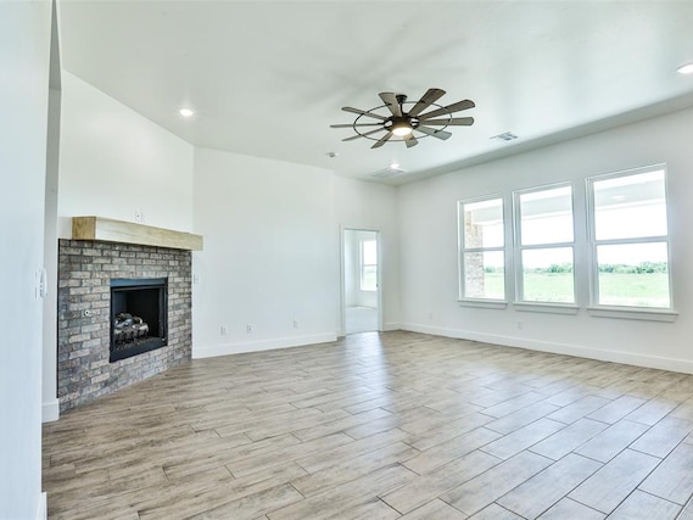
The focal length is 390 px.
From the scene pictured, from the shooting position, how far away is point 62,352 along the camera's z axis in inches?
132

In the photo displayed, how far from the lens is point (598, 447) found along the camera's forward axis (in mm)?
2753

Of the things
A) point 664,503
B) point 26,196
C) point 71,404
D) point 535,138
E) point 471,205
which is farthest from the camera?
point 471,205

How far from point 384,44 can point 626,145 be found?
3.82 m

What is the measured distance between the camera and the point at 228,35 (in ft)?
9.86

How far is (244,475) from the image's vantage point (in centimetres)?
234

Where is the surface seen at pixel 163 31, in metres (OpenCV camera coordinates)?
(-1.39, -1.74, 2.93)

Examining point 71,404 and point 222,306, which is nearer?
point 71,404

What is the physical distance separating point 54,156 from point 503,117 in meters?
4.67

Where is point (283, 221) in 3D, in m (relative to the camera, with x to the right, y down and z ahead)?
(-1.05, -0.64, 6.39)

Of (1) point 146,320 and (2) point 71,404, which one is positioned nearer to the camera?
(2) point 71,404

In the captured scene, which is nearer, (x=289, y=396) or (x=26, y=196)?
(x=26, y=196)

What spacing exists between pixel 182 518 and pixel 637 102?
221 inches

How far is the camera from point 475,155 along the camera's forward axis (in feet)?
20.5

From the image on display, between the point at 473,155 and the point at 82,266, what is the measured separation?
549 centimetres

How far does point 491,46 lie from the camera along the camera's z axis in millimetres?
3247

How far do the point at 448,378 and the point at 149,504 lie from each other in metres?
3.27

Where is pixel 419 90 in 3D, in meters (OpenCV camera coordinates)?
(0.73, -1.70, 3.95)

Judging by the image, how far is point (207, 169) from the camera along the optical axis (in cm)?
564

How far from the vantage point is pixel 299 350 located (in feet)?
19.8

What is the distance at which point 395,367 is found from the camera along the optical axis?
4985mm

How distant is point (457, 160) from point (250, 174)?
133 inches

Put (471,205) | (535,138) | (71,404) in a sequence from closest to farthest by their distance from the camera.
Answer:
(71,404) < (535,138) < (471,205)
